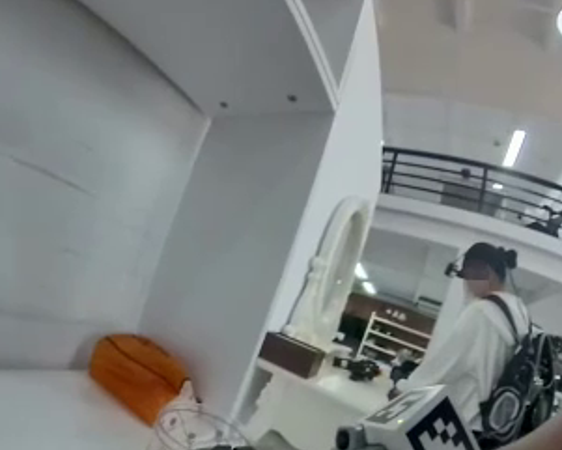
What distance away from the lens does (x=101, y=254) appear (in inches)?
14.88

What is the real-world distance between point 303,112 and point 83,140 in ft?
1.064

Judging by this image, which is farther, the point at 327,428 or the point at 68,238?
the point at 327,428

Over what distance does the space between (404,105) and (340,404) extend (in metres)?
4.982

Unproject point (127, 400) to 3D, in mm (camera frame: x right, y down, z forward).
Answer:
(-192, 216, 273)

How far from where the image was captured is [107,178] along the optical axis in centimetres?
38.2

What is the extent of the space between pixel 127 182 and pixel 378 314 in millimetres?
4601

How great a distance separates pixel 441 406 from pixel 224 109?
0.519 m

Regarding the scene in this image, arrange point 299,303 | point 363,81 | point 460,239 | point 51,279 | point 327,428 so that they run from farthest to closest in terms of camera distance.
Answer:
1. point 460,239
2. point 363,81
3. point 299,303
4. point 327,428
5. point 51,279

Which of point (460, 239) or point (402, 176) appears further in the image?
point (402, 176)

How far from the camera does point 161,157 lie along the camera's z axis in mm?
466

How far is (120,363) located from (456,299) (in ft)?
12.289

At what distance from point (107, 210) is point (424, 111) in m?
5.189

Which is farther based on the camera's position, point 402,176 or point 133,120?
point 402,176

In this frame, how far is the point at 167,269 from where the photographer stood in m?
0.452

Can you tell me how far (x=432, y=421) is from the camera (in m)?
0.153

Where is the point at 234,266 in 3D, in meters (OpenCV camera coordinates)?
(-0.067, 0.058, 0.404)

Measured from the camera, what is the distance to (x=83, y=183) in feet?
1.146

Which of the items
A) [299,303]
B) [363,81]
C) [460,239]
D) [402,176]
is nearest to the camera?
[299,303]

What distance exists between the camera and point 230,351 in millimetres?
354

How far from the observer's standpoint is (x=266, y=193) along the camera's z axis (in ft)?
1.413

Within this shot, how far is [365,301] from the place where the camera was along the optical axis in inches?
178.83

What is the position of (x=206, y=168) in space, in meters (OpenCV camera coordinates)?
(-0.127, -0.102, 0.498)
